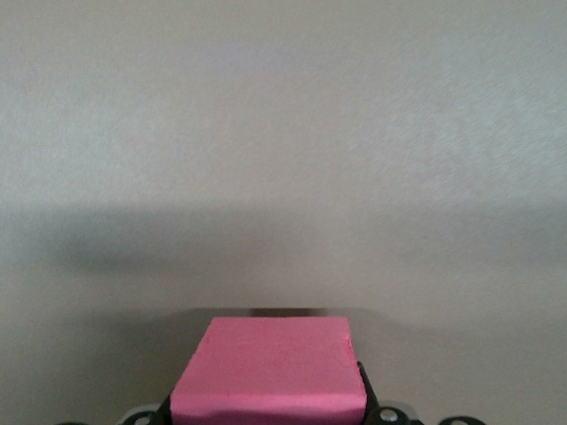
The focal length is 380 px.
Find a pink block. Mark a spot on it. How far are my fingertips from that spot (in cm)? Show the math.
Where the fingertips would meet: at (275, 377), depth ≈ 16.4 cm
Pink block: at (269, 398), depth ≈ 11.1 cm
Ahead = object depth - fingertip depth = 11.1 - 16.4 = -5.3 cm
Right of the fingertips ≈ 0.2 cm
Down from the fingertips ≈ -1.3 cm
Straight-line distance = √(ahead² + right² + down²) = √((-5.3)² + 0.2² + (-1.3)²) = 5.5 cm
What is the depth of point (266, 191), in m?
0.19
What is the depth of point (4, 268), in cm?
19.9
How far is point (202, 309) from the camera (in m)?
0.20
